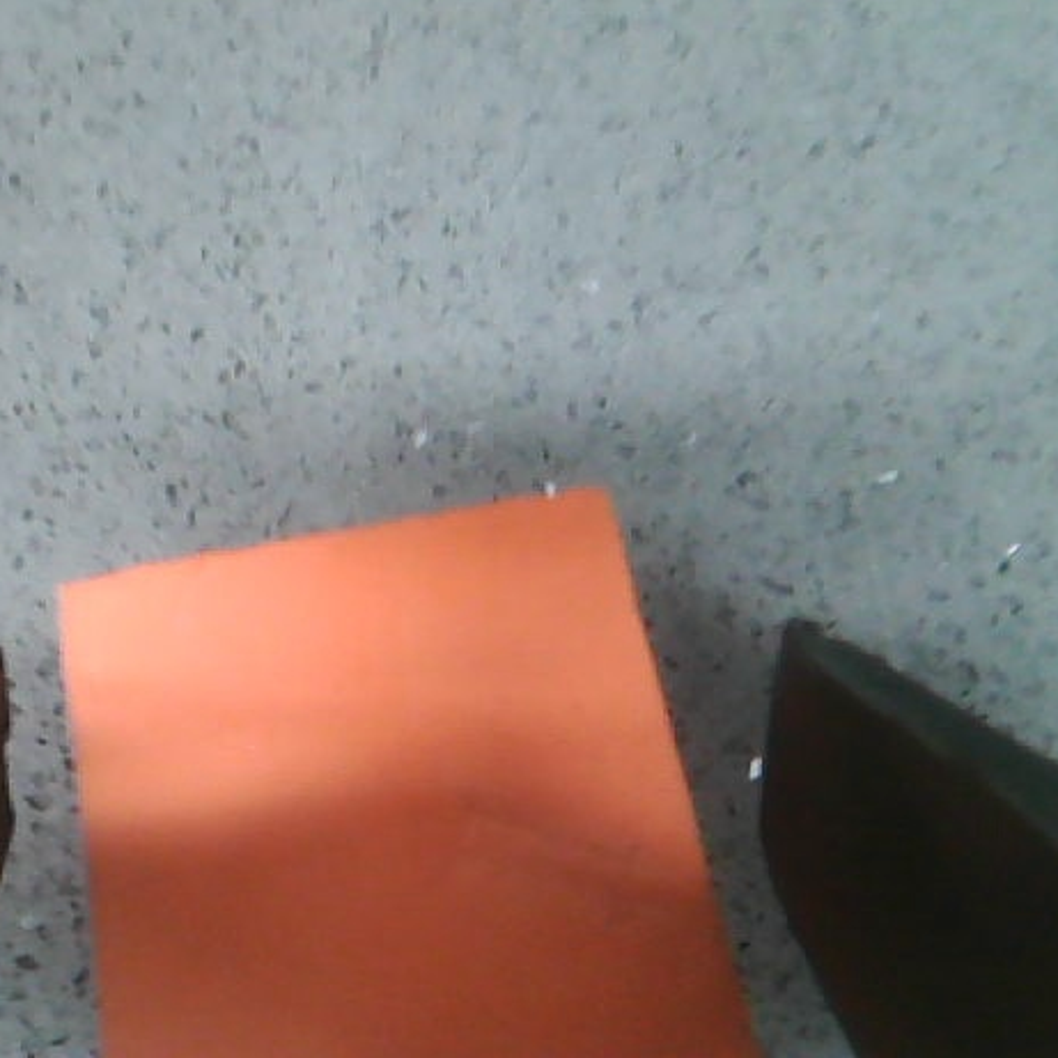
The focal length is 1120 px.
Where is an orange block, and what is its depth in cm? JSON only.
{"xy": [391, 815], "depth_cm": 10.8}
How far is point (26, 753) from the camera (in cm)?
16.9
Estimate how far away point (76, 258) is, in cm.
19.9
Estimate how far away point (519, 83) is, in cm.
21.5
